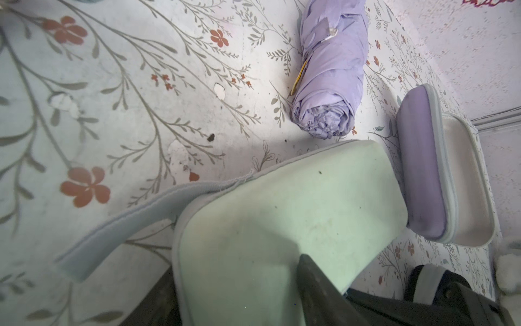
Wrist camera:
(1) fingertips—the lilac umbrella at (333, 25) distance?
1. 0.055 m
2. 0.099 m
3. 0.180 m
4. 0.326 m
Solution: 3
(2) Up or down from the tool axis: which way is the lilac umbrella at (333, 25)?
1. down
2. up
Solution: 2
